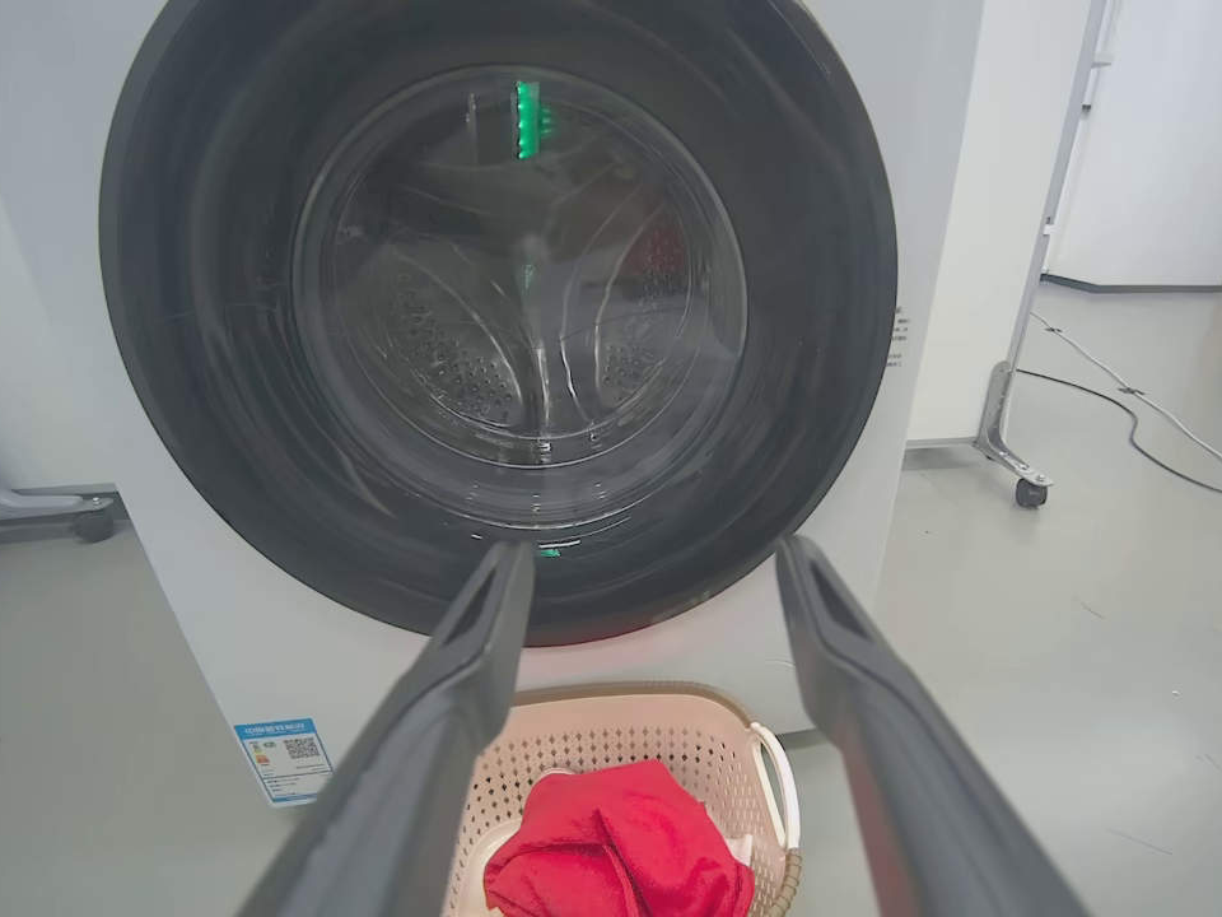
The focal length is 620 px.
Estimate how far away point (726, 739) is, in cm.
49.0
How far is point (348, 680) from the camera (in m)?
0.472
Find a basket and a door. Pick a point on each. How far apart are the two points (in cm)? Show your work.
Basket: pixel (619, 715), depth ≈ 50.8 cm
Door: pixel (517, 294), depth ≈ 41.7 cm
Difference across the image ≈ 32.8 cm
Depth difference = 50.8 - 41.7 = 9.1 cm
Total distance = sqrt(difference across the image^2 + depth difference^2) = sqrt(32.8^2 + 9.1^2) = 34.0 cm
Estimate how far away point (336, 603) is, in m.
0.441
